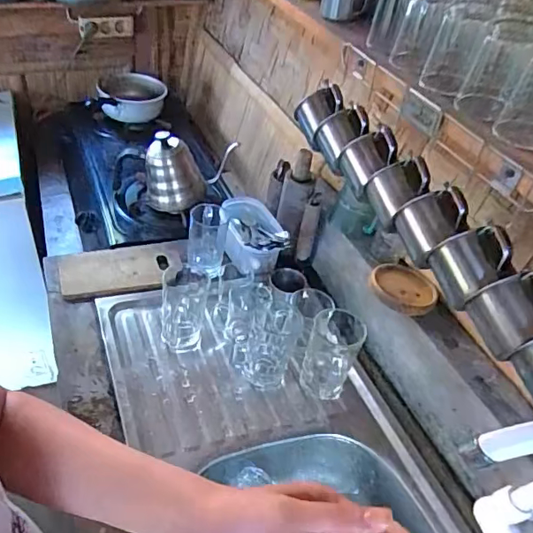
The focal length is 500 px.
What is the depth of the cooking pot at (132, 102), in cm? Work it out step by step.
Opposite edges: (96, 94), (167, 94)
True size ≈ 18.8 cm
Apparent size = 167 - 96 = 71 px
Distance from the camera = focal length · true size / apparent size = 500 · 18.8 / 71 = 132.4 cm
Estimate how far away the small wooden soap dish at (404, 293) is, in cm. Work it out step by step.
Opposite edges: (371, 272), (436, 305)
True size ≈ 11.3 cm
Apparent size = √((436 - 371)² + (305 - 272)²) = 73 px
Distance from the camera = focal length · true size / apparent size = 500 · 11.3 / 73 = 77.4 cm
